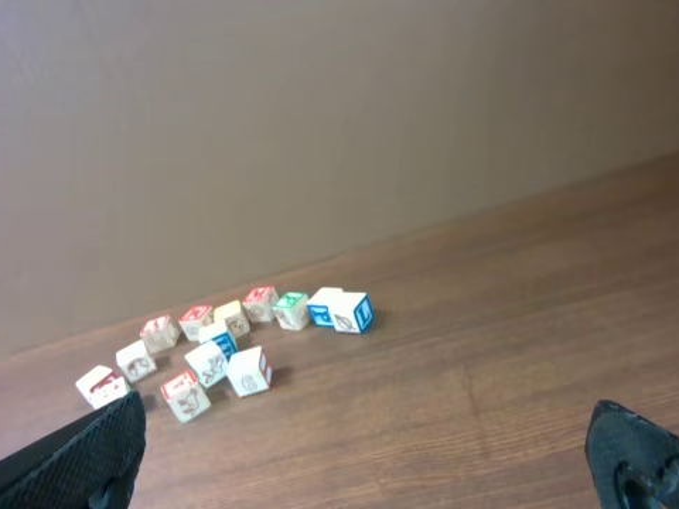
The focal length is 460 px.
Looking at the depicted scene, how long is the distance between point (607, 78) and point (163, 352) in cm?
63.4

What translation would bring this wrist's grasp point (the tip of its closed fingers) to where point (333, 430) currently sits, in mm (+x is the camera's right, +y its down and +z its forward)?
(-10, 101, 259)

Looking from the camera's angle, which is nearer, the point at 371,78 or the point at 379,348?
the point at 379,348

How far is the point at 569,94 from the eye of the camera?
0.555 metres

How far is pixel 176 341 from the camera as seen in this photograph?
21.95 inches

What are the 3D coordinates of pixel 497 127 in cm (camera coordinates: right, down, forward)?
(20.1, -16.1, 57.2)

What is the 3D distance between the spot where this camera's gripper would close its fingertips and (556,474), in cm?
22.9

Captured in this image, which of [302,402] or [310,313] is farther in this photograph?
[310,313]

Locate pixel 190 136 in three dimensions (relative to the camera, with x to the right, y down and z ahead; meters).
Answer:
(-0.183, -0.145, 0.574)

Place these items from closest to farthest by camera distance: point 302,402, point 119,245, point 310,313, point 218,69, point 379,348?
point 302,402 < point 379,348 < point 310,313 < point 218,69 < point 119,245

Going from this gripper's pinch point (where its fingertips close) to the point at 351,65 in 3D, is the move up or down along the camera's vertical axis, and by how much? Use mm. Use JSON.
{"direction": "up", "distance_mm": 258}

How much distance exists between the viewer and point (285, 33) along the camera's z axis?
1.725 ft

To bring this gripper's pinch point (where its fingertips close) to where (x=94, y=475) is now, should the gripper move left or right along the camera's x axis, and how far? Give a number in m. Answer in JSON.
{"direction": "left", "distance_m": 0.048}

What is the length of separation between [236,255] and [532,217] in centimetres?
39.2

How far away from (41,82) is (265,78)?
0.258m

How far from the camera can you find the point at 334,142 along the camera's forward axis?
1.897ft

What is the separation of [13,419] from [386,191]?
508 mm

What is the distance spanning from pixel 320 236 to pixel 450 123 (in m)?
0.226

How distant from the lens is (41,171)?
1.942ft

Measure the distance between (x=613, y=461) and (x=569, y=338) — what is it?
30.3cm

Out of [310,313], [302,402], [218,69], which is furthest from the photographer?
[218,69]

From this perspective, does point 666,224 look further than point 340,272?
No

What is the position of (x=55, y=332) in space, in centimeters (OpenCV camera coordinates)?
(-41.2, 11.4, 68.9)

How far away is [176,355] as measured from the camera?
536mm

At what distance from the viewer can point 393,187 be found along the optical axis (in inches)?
23.75

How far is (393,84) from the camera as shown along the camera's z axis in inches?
21.62

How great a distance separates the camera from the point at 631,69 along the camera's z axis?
1.782 feet
